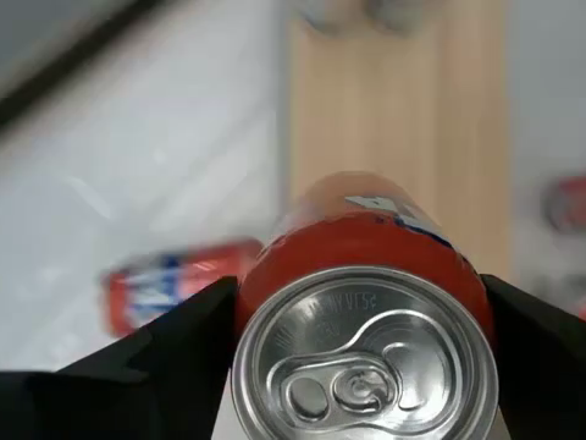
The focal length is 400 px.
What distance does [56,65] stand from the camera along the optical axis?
329mm

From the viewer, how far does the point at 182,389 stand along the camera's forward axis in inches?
2.63

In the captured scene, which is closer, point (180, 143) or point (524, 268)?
point (180, 143)

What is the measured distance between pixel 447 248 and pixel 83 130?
342 millimetres

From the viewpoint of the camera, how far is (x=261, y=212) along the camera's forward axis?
1.180ft

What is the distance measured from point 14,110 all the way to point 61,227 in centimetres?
10.0

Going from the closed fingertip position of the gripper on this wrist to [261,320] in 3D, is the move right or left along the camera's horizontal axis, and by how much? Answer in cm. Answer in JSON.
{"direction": "left", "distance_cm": 2.1}

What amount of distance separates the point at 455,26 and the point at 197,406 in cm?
38.1

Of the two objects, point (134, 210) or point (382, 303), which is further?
point (134, 210)

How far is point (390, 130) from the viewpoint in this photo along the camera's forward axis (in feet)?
1.097

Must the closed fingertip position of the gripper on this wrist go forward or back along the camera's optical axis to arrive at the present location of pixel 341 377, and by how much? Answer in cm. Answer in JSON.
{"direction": "back", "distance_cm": 2.9}

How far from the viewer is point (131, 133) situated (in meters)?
0.347

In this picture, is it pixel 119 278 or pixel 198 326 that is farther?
pixel 119 278

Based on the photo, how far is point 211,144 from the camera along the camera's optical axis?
0.356 meters

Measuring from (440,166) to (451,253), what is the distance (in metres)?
0.275

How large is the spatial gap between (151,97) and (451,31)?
271 mm

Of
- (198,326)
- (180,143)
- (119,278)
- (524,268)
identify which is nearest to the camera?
(198,326)

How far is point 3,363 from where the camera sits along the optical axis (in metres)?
0.326

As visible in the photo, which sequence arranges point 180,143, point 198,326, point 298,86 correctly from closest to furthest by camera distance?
point 198,326 → point 298,86 → point 180,143

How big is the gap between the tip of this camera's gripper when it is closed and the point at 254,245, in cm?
20.4

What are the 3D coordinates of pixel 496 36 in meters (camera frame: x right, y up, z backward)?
(0.185, 0.168, -0.352)

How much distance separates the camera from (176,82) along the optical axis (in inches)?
13.95

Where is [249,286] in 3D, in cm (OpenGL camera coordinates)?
(-0.9, -1.5, -8.7)

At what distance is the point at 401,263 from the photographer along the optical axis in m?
0.079

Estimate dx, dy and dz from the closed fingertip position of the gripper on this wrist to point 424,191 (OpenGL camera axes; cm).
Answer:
(9.8, 4.5, -22.6)

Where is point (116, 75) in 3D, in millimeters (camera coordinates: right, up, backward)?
(-152, 125, -347)

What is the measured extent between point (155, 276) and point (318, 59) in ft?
0.705
